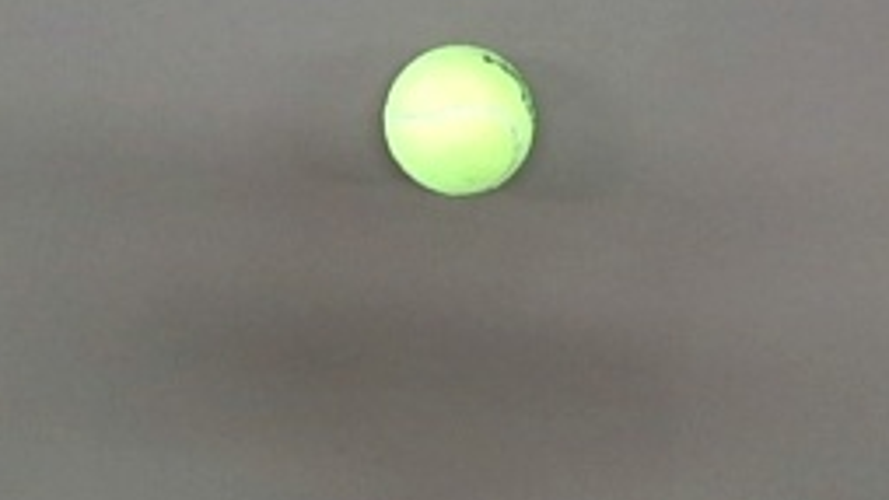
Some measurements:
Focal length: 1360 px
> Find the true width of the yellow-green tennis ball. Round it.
6 cm
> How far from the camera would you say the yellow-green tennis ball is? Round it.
58 cm
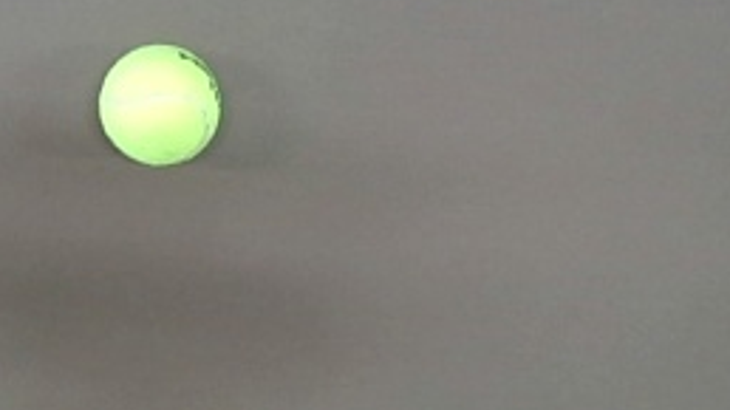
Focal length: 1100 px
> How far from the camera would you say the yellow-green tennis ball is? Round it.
58 cm
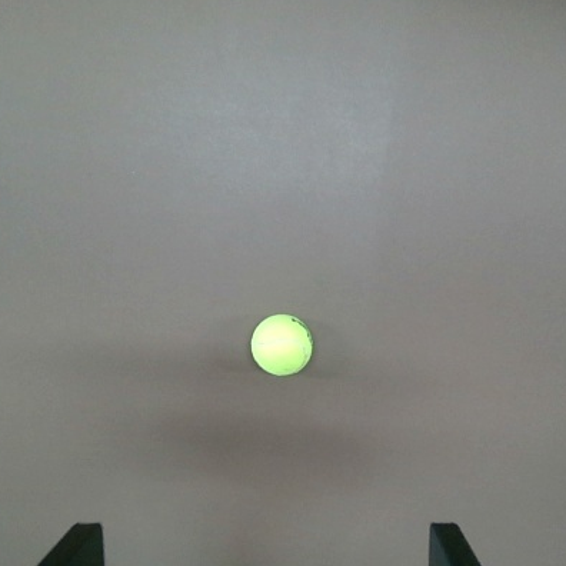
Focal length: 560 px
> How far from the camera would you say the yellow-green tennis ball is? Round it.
58 cm
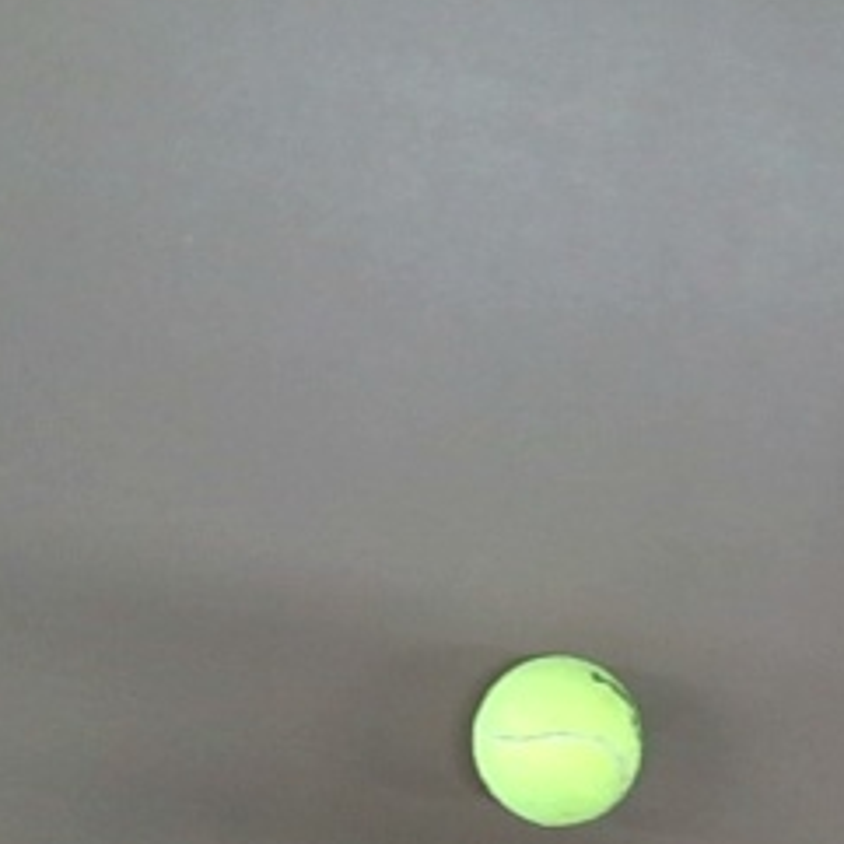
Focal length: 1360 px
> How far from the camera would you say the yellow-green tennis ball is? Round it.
52 cm
